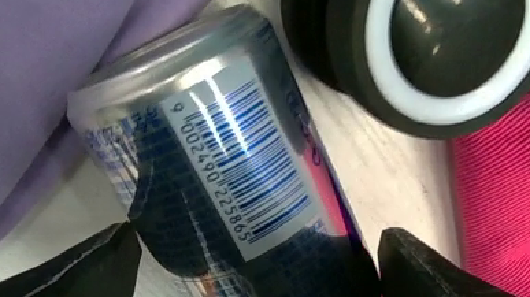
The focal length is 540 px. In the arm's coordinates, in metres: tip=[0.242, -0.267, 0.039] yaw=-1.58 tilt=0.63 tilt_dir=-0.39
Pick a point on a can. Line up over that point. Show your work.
Can: at (245, 281)
Where the gripper would land: (255, 236)
Offset right in the image ≈ -0.009 m
Offset up in the image ≈ 0.002 m
Image right, in the arm's axes = (cos(yaw), sin(yaw)) = (cos(-1.58), sin(-1.58)) = (-0.009, -1.000)
Image up, in the arm's axes = (-sin(yaw), cos(yaw)) = (1.000, -0.009)
Move = offset right × image right + offset up × image up = -0.009 × (-0.009, -1.000) + 0.002 × (1.000, -0.009) = (0.002, 0.009) m
Target = tip + move = (0.242, -0.267) + (0.002, 0.009) = (0.244, -0.258) m
Length of the move = √(0.002² + 0.009²) = 0.009 m
Lined up already (within 0.02 m)? 0.009 < 0.02, so yes
